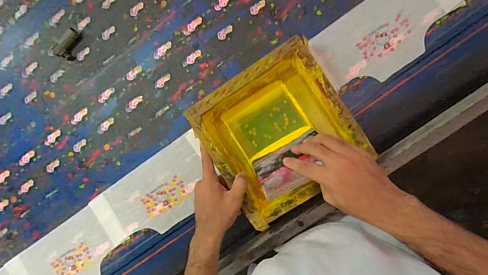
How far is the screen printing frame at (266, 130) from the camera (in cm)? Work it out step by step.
Endpoints: (220, 175), (338, 94)
True size ≈ 25.3 cm
Apparent size = sqrt((338 - 220)^2 + (175 - 94)^2) = 143 px
Focal length ≈ 260 px
Distance = focal length * true size / apparent size = 260 * 25.3 / 143 = 46.0 cm
